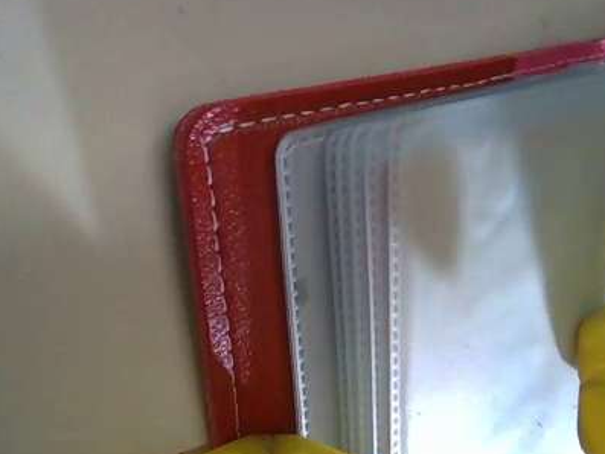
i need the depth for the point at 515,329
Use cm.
10.8

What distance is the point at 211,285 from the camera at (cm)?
7.8

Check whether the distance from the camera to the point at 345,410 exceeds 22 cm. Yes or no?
no

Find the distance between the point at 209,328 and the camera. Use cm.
8.0

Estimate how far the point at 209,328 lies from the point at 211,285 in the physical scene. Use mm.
6

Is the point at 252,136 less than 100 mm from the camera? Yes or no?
yes

